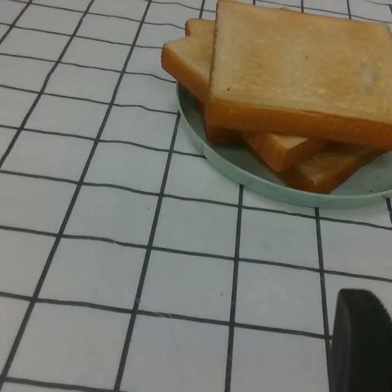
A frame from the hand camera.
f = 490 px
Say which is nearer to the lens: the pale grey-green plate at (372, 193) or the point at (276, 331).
point at (276, 331)
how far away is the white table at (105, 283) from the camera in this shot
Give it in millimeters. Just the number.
250
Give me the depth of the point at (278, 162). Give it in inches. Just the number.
10.5
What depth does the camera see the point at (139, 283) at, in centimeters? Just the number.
25.2
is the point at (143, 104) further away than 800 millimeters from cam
no
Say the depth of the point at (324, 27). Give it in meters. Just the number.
0.314
